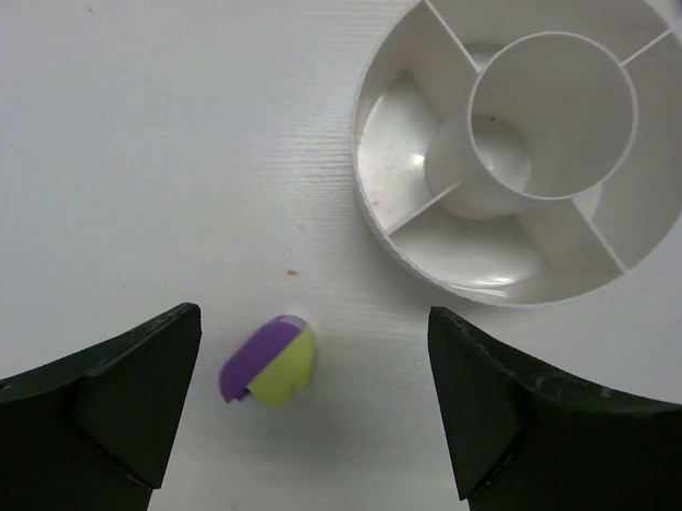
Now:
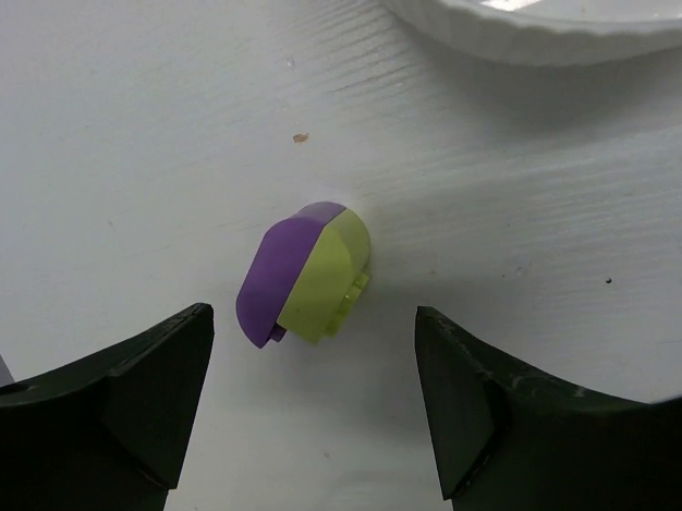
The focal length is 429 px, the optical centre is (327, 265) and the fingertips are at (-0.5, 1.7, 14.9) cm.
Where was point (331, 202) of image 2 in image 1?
[300, 317]
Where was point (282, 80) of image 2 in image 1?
[292, 236]
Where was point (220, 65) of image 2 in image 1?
[255, 214]
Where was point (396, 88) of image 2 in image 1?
[356, 264]
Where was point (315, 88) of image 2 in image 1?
[310, 248]
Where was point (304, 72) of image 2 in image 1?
[307, 236]
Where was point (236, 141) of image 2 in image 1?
[249, 261]
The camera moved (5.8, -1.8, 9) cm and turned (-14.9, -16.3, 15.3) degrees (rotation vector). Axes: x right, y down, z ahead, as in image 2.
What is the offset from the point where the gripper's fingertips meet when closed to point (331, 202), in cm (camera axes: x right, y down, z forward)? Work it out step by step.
Same point in image 1: (300, 317)
Lens distortion: small
Corrected for the turn = (300, 317) rotated by (14.9, 16.3, -15.3) degrees = (423, 194)
Parallax in x = 423 - 331 = 92 px
Pixels from centre = 423 - 327 = 96 px
Depth = (focal length × move right - pixels from centre × move ahead) / parallax = (429 × 5.8 - 96 × 9) / 92 = (2488.2 - 864) / 92 = 1624.2 / 92 = 17.7 cm
Right of the camera = (x - centre x) × depth / focal length = (331 - 327) × 17.7 / 429 = 0.2 cm
Down from the camera = (y - centre y) × depth / focal length = (202 - 265) × 17.7 / 429 = -2.6 cm
From the fingertips = (right, down, depth) - fingertips = (0.2, -2.6, 17.7) - (-0.5, 1.7, 14.9) = (0.7, -4.3, 2.8) cm
Would closing now pinch that exact spot? no
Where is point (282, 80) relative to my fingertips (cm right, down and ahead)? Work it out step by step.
Same point in image 1: (292, 236)
Lens distortion: small
Corrected for the turn = (292, 236) rotated by (14.9, 16.3, -15.3) degrees = (393, 113)
Parallax in x = 393 - 282 = 111 px
Pixels from centre = 393 - 327 = 66 px
Depth = (focal length × move right - pixels from centre × move ahead) / parallax = (429 × 5.8 - 66 × 9) / 111 = (2488.2 - 594) / 111 = 1894.2 / 111 = 17.1 cm
Right of the camera = (x - centre x) × depth / focal length = (282 - 327) × 17.1 / 429 = -1.8 cm
Down from the camera = (y - centre y) × depth / focal length = (80 - 265) × 17.1 / 429 = -7.4 cm
From the fingertips = (right, down, depth) - fingertips = (-1.8, -7.4, 17.1) - (-0.5, 1.7, 14.9) = (-1.3, -9.1, 2.2) cm
Would closing now pinch that exact spot? no
